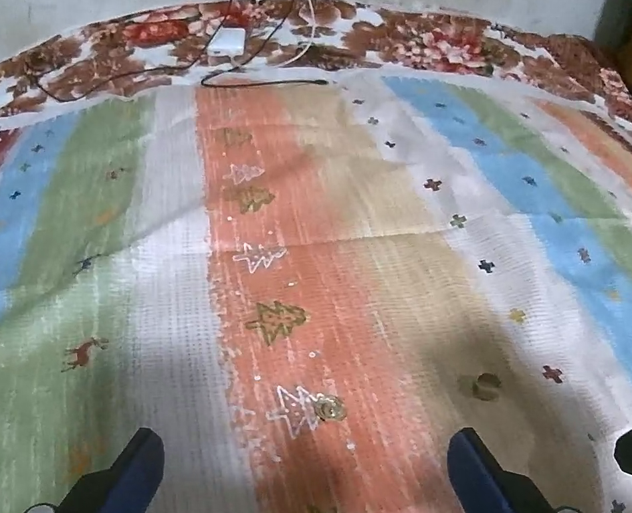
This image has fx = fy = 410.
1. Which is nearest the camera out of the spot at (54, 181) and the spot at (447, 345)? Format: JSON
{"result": "spot at (447, 345)"}
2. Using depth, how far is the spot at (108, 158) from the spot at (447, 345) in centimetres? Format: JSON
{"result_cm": 41.9}
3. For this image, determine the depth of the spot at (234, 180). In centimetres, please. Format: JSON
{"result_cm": 41.1}
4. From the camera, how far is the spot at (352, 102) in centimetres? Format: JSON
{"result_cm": 58.0}
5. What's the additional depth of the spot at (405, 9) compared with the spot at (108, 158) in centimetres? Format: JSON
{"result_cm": 47.0}
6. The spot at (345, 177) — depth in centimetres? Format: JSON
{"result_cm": 42.3}
